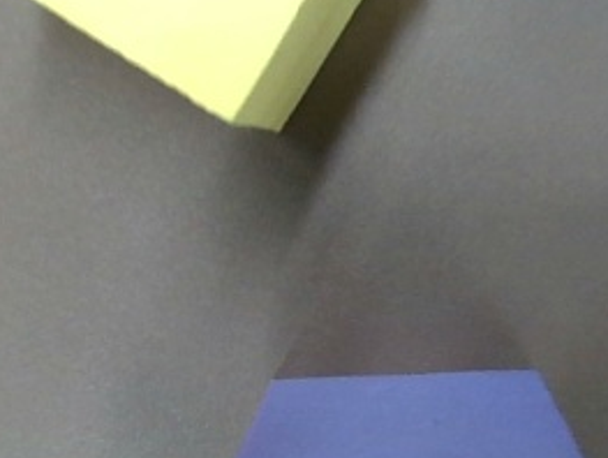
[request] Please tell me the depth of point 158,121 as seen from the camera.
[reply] 0.198 m
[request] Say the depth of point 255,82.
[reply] 0.134 m
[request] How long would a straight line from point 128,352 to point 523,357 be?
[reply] 0.088 m
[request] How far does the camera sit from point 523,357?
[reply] 0.196 m
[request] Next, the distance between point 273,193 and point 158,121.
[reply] 0.029 m
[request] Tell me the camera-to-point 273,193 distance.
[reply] 0.197 m
